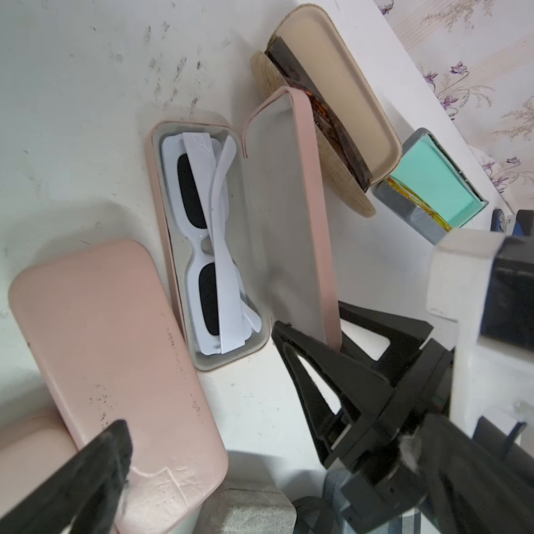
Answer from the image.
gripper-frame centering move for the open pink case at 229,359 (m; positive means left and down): [+0.04, +0.08]
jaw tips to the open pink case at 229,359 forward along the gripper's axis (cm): 11
